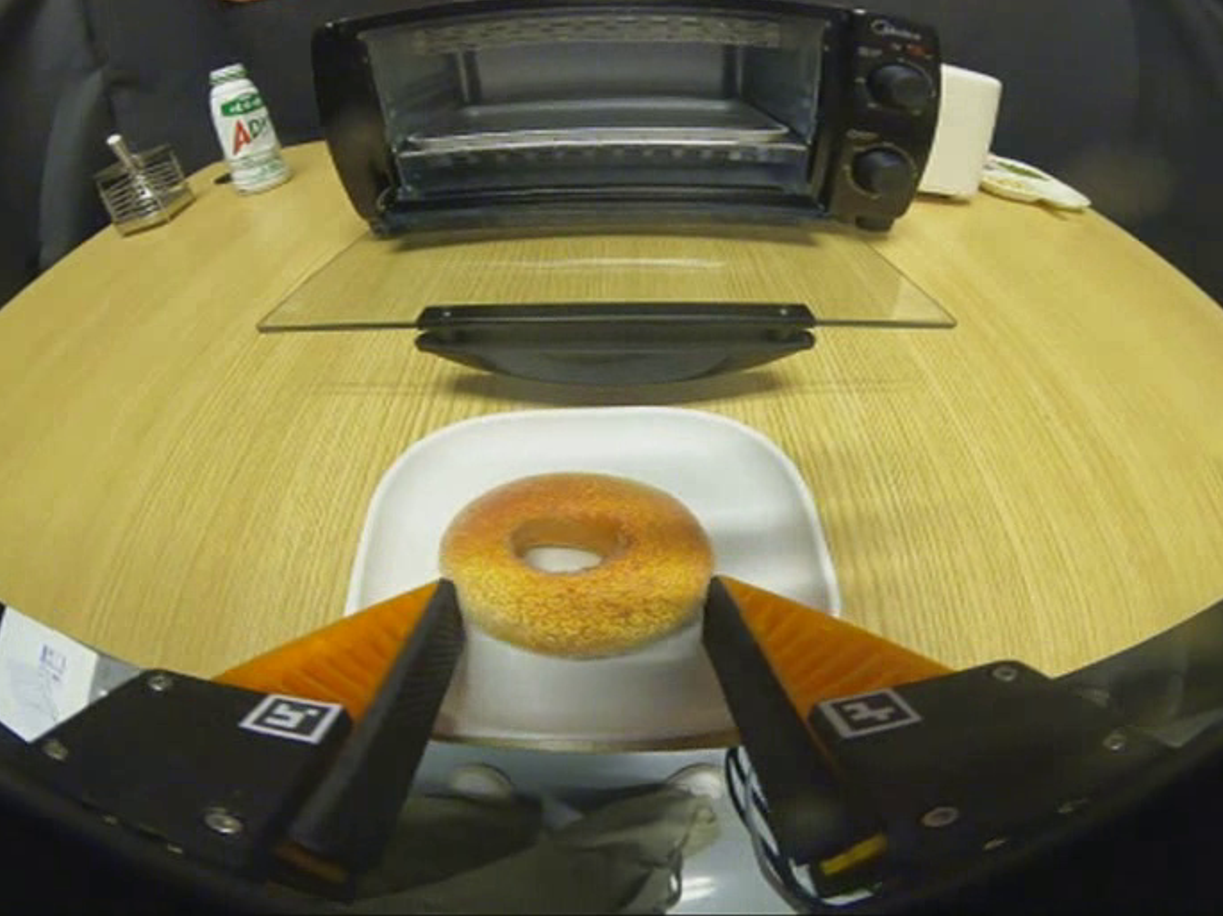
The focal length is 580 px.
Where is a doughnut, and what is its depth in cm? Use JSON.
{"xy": [577, 586], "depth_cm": 14.0}
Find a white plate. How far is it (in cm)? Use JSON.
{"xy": [738, 486], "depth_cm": 18.8}
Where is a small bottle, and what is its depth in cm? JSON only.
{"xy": [247, 129], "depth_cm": 48.4}
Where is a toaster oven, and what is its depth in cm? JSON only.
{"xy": [627, 111], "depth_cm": 39.1}
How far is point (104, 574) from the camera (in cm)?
16.6
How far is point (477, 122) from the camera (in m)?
0.380
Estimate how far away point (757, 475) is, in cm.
18.9
